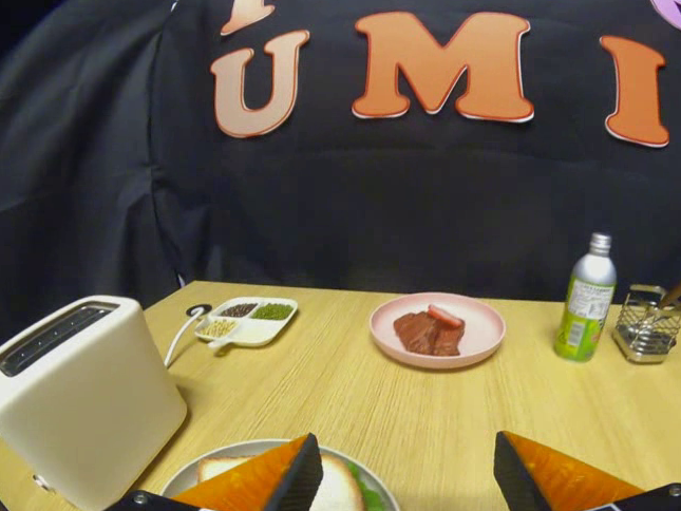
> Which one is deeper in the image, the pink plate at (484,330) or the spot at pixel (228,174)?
the spot at pixel (228,174)
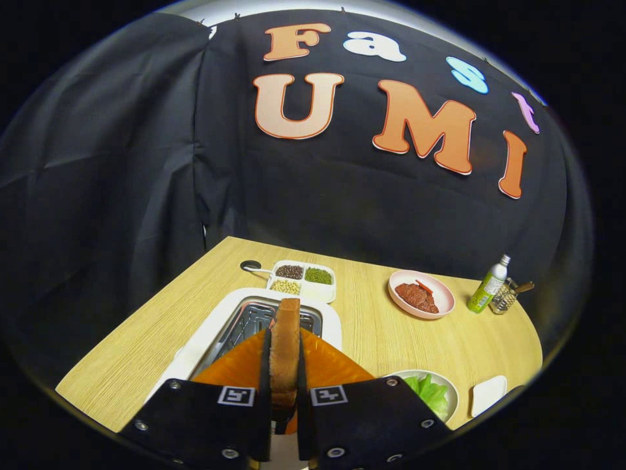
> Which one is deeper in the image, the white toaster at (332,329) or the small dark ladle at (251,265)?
the small dark ladle
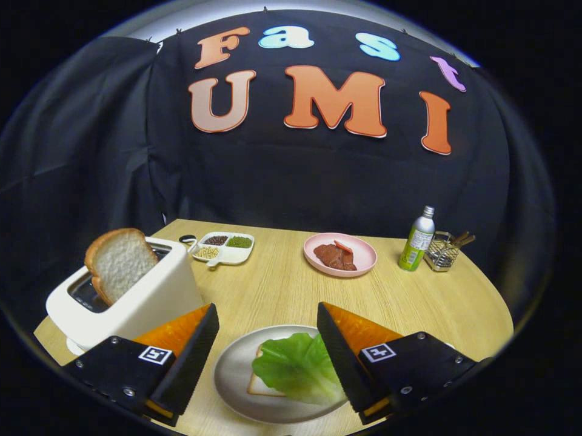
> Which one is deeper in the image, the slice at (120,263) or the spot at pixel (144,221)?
the spot at pixel (144,221)
